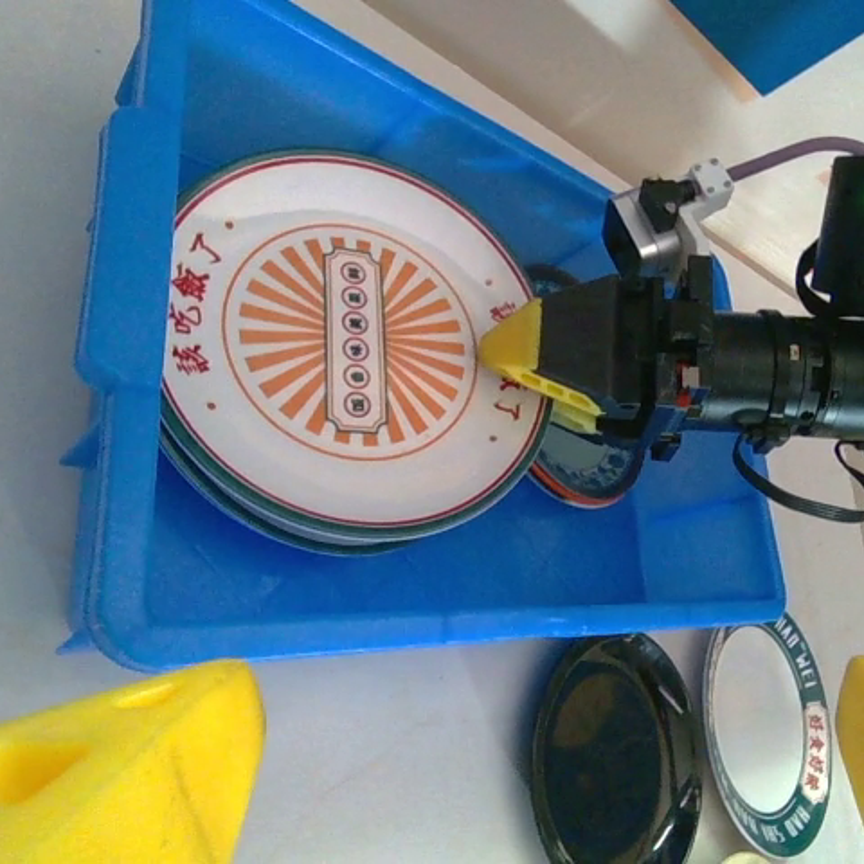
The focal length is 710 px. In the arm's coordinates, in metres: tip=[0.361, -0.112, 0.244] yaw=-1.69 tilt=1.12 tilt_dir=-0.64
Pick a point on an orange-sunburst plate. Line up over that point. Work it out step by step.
Orange-sunburst plate: pixel (348, 333)
Going straight down, the gripper lands at: (73, 741)
Offset right in the image ~ 0.053 m
Offset up in the image ~ 0.163 m
Image right, in the arm's axes = (cos(yaw), sin(yaw)) = (cos(-1.69), sin(-1.69)) = (-0.119, -0.993)
Image up, in the arm's axes = (-sin(yaw), cos(yaw)) = (0.993, -0.119)
Move = offset right * image right + offset up * image up = 0.053 * (-0.119, -0.993) + 0.163 * (0.993, -0.119) = (0.156, -0.072) m
Goal = tip + move = (0.361, -0.112) + (0.156, -0.072) = (0.517, -0.184) m
Distance to move = sqrt(0.156**2 + (-0.072)**2) = 0.172 m
Lined up before moving (within 0.02 m)? 0.172 >= 0.02, so no
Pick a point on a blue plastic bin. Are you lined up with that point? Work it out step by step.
Blue plastic bin: pixel (411, 594)
Going straight down, the gripper lands at: (73, 741)
Offset right in the image ~ 0.128 m
Offset up in the image ~ 0.070 m
Image right, in the arm's axes = (cos(yaw), sin(yaw)) = (cos(-1.69), sin(-1.69)) = (-0.119, -0.993)
Image up, in the arm's axes = (-sin(yaw), cos(yaw)) = (0.993, -0.119)
Move = offset right * image right + offset up * image up = 0.128 * (-0.119, -0.993) + 0.070 * (0.993, -0.119) = (0.054, -0.135) m
Goal = tip + move = (0.361, -0.112) + (0.054, -0.135) = (0.415, -0.247) m
Distance to move = sqrt(0.054**2 + (-0.135)**2) = 0.145 m
Lined up (within 0.02 m)? 0.145 >= 0.02, so no
